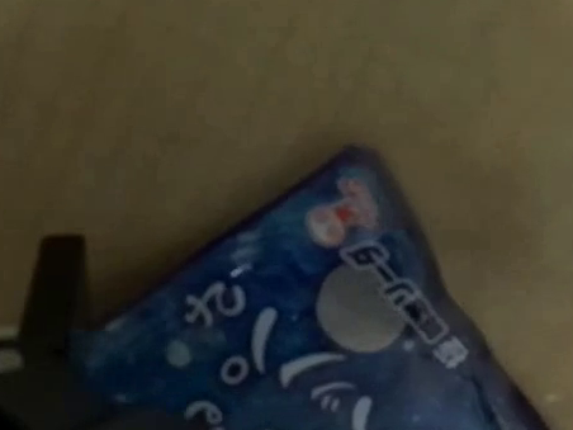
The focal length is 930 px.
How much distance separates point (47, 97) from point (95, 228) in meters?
0.03

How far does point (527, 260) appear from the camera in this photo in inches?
7.25

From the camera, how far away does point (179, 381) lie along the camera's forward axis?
156 millimetres

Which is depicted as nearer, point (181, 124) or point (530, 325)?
point (181, 124)

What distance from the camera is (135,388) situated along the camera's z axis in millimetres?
156

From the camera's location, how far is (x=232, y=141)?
16.6cm

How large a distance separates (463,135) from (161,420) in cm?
9.7

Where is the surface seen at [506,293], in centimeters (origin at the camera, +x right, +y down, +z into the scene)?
(4.1, 1.5, 18.5)

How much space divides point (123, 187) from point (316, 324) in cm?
4.1

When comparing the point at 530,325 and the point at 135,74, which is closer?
the point at 135,74

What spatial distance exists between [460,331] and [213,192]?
49mm

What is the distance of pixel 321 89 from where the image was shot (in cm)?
16.7

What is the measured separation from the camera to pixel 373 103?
0.17 metres

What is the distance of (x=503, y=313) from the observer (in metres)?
0.19

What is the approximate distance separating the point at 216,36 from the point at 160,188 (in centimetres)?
2.9

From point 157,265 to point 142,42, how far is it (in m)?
0.04

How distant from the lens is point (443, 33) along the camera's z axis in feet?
0.55

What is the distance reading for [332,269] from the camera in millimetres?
160

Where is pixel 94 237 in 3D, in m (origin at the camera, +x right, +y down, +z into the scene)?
(-0.035, 0.004, 0.166)

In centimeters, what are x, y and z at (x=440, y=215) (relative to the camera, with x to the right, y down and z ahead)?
(2.8, 0.0, 17.8)
